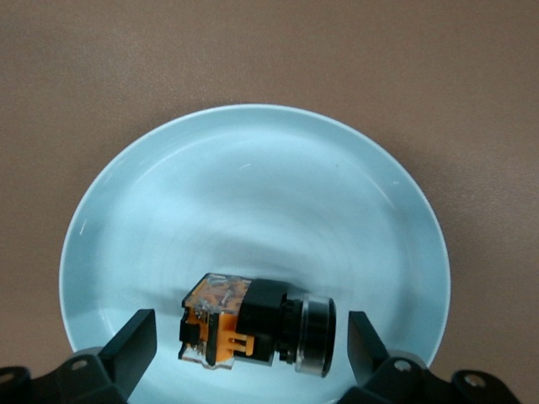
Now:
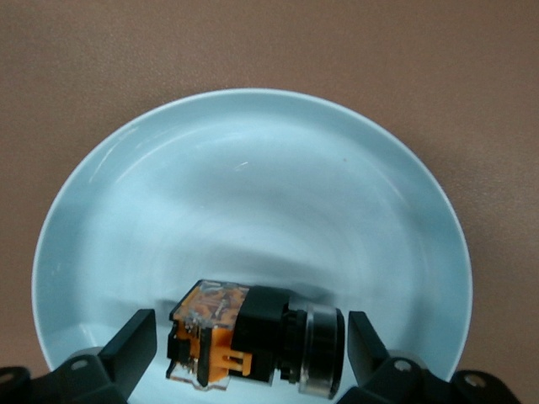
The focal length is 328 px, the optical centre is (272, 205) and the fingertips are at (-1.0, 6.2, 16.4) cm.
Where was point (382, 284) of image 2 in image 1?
[371, 277]
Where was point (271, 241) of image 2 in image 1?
[271, 237]
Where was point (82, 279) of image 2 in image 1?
[103, 271]
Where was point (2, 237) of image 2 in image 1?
[31, 235]
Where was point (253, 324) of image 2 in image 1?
[255, 310]
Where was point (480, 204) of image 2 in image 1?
[459, 205]
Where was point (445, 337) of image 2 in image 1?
[427, 325]
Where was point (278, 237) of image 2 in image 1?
[277, 234]
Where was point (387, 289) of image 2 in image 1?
[376, 282]
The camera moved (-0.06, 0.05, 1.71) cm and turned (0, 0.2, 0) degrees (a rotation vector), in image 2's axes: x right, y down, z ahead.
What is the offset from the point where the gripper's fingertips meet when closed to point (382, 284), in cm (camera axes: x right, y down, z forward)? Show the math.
In image 1: (371, 277)
Lens distortion: small
Corrected for the turn = (371, 277) rotated by (0, -0.2, 0) degrees = (370, 277)
Disparity in x = 370 - 382 = -12 px
Pixels from centre = 370 - 272 = 98 px
Depth = (focal length * move right - pixels from centre * move ahead) / disparity = (328 * (-0.06) - 98 * 1.71) / (-12) = (-19.68 - 167.58) / (-12) = -187.26 / (-12) = 15.6 cm
Right of the camera = (x - centre x) * depth / focal length = (382 - 272) * 15.6 / 328 = 5.2 cm
Down from the camera = (y - centre y) * depth / focal length = (284 - 205) * 15.6 / 328 = 3.8 cm
From the fingertips = (right, down, depth) - fingertips = (5.2, 3.8, 15.6) - (-1.0, 6.2, 16.4) = (6.2, -2.4, -0.8) cm
Between the fingers? no
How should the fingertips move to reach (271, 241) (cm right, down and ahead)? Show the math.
In image 1: (271, 237)
Lens distortion: small
Corrected for the turn = (271, 237) rotated by (0, -0.2, 0) degrees = (270, 237)
Disparity in y = 237 - 241 = -4 px, too small to triangulate
Depth by eye ≈ 14.5 cm
Right of the camera = (x - centre x) * depth / focal length = (271 - 272) * 14.5 / 328 = 0.0 cm
Down from the camera = (y - centre y) * depth / focal length = (241 - 205) * 14.5 / 328 = 1.6 cm
From the fingertips = (right, down, depth) - fingertips = (0.0, 1.6, 14.5) - (-1.0, 6.2, 16.4) = (1.0, -4.6, -1.9) cm
Between the fingers? no
